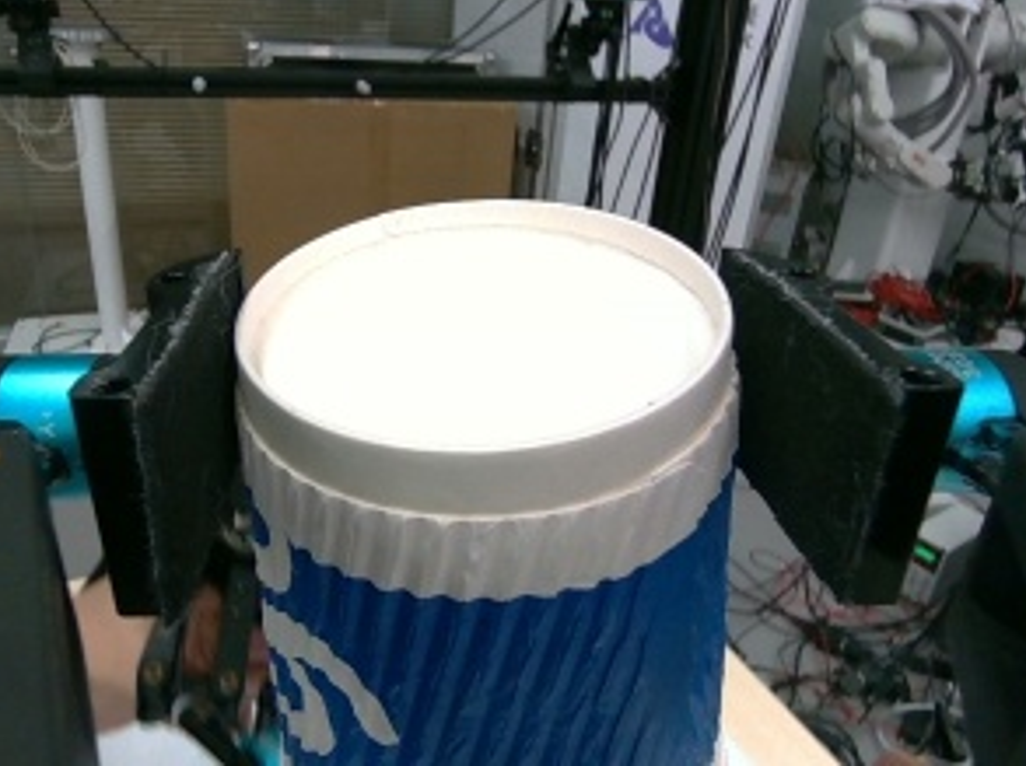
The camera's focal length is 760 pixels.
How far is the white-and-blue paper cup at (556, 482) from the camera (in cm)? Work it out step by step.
Physical size ≈ 5.5 cm
Opposite edges: (250, 482), (723, 482)
Size in pixels = 723 - 250 = 473 px
Distance from the camera = focal length * physical size / size in pixels = 760 * 5.5 / 473 = 8.8 cm
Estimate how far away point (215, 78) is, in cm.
109.1
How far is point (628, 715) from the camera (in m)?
0.087
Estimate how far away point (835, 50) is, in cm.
257.9
